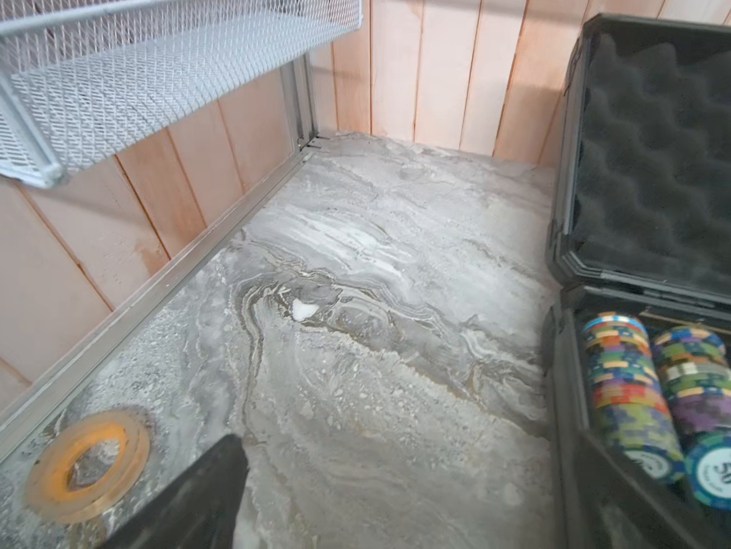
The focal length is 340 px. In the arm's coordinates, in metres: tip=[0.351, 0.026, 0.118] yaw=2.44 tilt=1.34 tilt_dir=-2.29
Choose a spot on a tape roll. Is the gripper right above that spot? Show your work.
Tape roll: pixel (45, 474)
Going straight down, the gripper lands at: (399, 543)
Offset right in the image ≈ -0.187 m
Offset up in the image ≈ 0.026 m
Image right, in the arm's axes = (cos(yaw), sin(yaw)) = (cos(2.44), sin(2.44)) = (-0.764, 0.645)
Image up, in the arm's axes = (-sin(yaw), cos(yaw)) = (-0.645, -0.764)
Move = offset right × image right + offset up × image up = -0.187 × (-0.764, 0.645) + 0.026 × (-0.645, -0.764) = (0.126, -0.140) m
Target = tip + move = (0.351, 0.026) + (0.126, -0.140) = (0.477, -0.114) m
Distance to move = √(0.126² + (-0.140)²) = 0.188 m
Lined up (within 0.02 m)? 0.188 ≥ 0.02, so no
